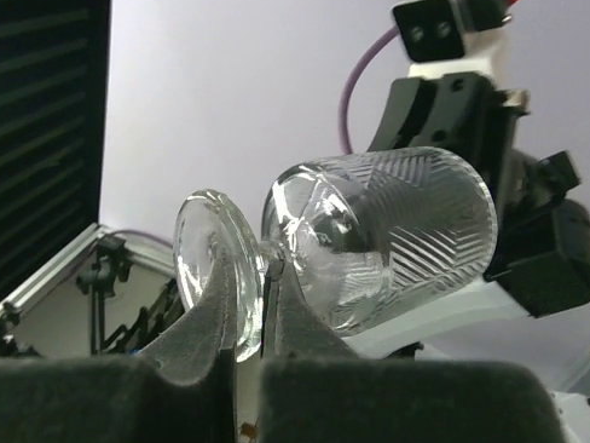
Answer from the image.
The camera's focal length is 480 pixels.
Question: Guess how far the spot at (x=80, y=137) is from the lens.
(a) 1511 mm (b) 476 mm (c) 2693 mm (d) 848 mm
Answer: c

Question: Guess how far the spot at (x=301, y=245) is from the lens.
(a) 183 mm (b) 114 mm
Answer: a

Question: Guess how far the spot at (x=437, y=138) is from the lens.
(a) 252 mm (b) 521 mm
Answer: a

